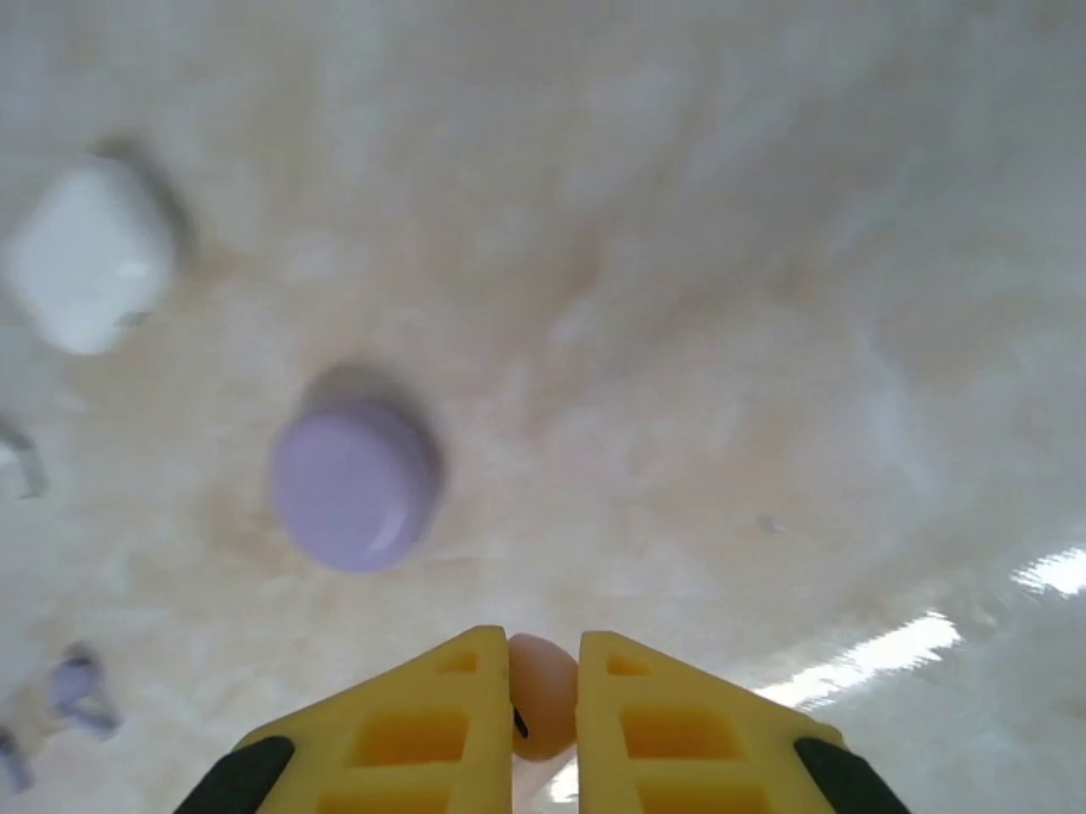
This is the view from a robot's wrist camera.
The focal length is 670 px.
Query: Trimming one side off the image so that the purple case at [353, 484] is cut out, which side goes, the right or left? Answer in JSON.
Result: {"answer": "left"}
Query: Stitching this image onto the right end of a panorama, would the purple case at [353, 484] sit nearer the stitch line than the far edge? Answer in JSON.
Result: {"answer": "yes"}
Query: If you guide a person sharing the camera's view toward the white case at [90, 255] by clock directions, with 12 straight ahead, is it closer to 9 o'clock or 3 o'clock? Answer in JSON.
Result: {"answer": "9 o'clock"}
